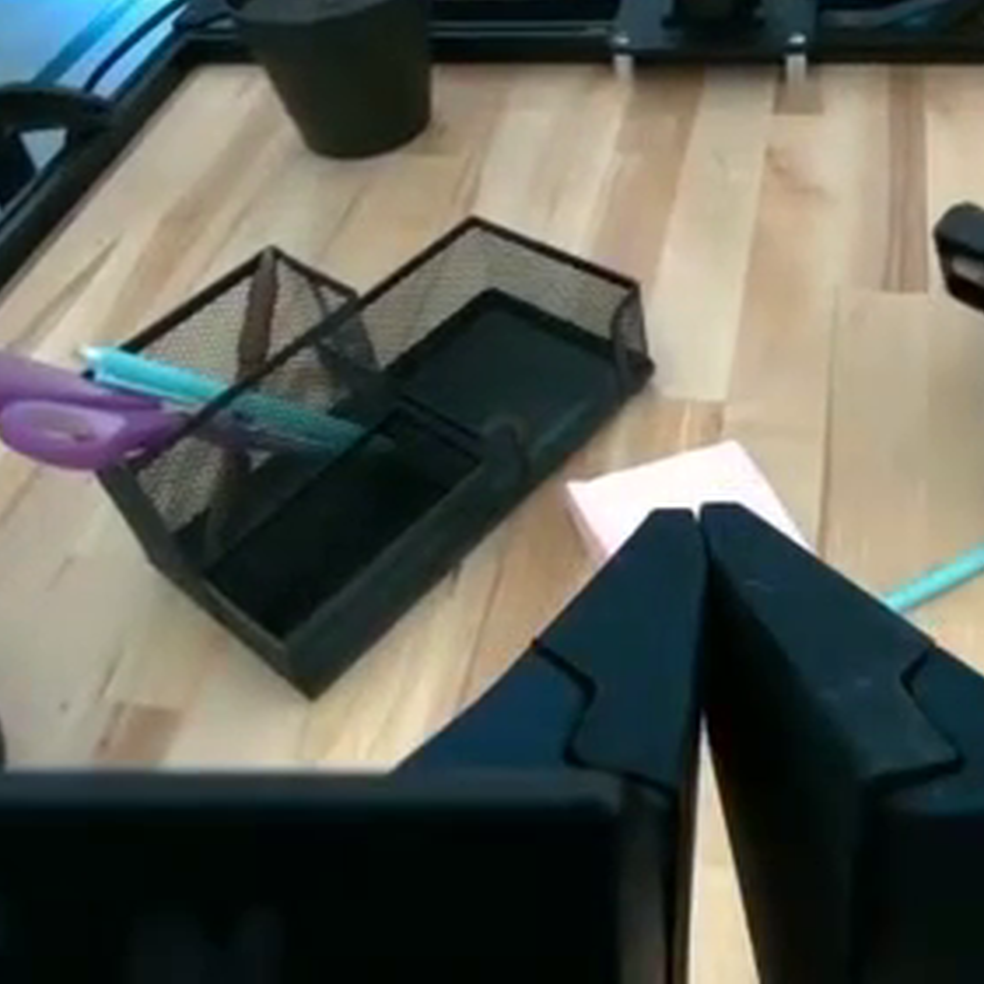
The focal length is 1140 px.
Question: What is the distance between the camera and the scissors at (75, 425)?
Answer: Approx. 14.0 inches.

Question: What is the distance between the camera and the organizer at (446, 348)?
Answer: Approx. 21.1 inches.

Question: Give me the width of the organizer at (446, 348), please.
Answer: Approx. 5.5 inches.

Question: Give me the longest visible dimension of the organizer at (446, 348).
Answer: Approx. 8.4 inches.

